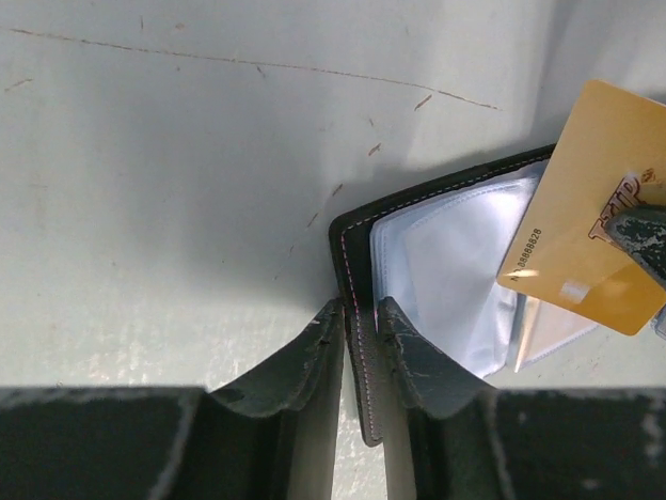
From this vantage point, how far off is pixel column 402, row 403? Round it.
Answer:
7 centimetres.
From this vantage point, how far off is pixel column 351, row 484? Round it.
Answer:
21 centimetres.
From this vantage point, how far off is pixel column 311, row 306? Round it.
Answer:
15 centimetres.
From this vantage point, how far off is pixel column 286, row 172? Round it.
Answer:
12 centimetres.
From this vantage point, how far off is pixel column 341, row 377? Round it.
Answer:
16 centimetres.
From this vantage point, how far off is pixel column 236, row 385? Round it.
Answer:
8 centimetres.
